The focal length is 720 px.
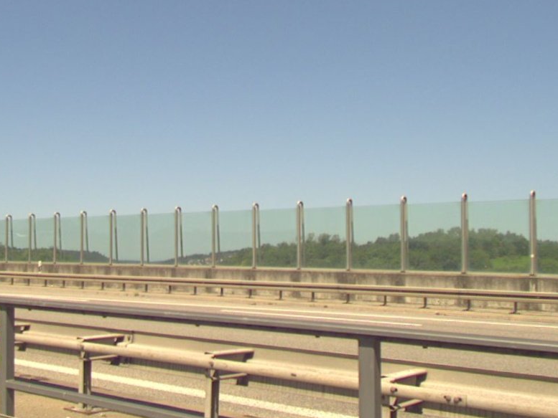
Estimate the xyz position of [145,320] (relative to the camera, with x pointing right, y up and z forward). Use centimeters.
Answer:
(-327, -265, 1719)

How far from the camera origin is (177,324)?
54.2 ft

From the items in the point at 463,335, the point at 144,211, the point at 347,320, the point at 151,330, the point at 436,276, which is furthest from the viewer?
the point at 144,211

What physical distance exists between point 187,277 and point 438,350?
18.1m

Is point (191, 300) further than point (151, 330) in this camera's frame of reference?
Yes

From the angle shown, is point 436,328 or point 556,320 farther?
point 556,320

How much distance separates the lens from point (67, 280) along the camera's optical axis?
32043mm

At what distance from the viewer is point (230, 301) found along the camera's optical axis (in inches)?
1048

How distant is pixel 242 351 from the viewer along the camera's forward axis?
448 inches

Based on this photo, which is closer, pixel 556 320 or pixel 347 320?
pixel 347 320

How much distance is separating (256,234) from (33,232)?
45.5ft

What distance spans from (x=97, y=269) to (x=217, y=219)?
724 cm

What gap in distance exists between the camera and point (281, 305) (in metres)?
25.2

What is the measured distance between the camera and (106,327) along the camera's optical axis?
15.0 metres

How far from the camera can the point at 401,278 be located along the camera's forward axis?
81.5 feet

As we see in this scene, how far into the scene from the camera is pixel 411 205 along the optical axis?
82.4 ft

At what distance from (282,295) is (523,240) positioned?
8616mm

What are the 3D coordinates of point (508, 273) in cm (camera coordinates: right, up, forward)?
(685, -193, 2322)

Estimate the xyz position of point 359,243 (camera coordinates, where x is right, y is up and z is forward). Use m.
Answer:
(2.74, -1.18, 26.02)

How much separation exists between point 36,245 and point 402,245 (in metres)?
19.5

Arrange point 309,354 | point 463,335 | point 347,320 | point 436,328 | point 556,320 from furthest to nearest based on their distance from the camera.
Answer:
point 556,320 → point 347,320 → point 436,328 → point 463,335 → point 309,354

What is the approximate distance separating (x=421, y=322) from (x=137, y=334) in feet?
30.2

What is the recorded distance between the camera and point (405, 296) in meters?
23.4
